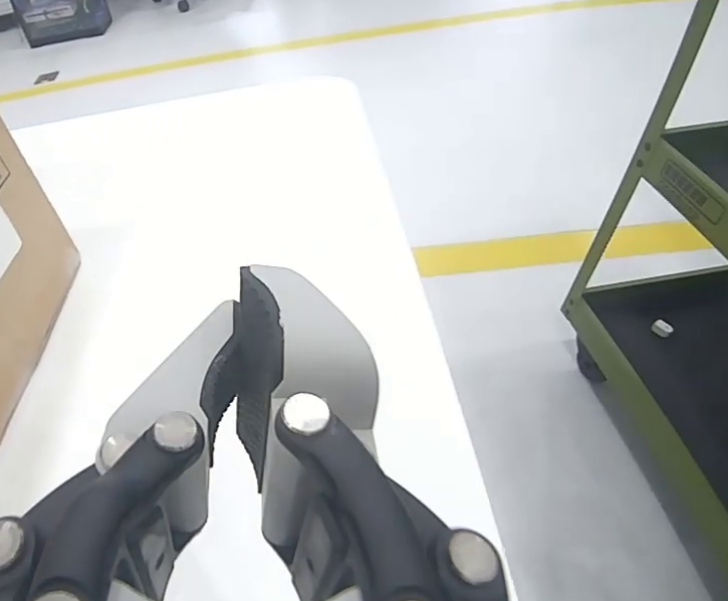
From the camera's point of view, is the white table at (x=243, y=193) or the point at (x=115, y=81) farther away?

point at (x=115, y=81)

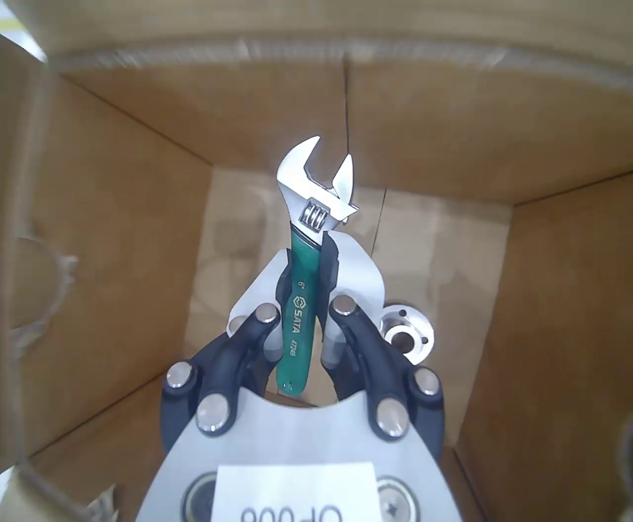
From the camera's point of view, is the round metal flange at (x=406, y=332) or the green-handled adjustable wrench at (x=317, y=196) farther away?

round metal flange

